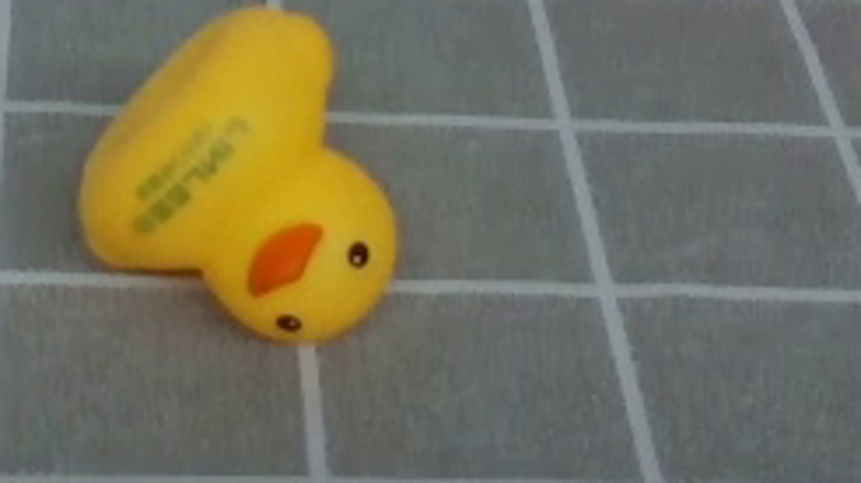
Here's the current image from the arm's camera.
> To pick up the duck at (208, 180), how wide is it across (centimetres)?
4.5
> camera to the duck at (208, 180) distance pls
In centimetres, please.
30.4
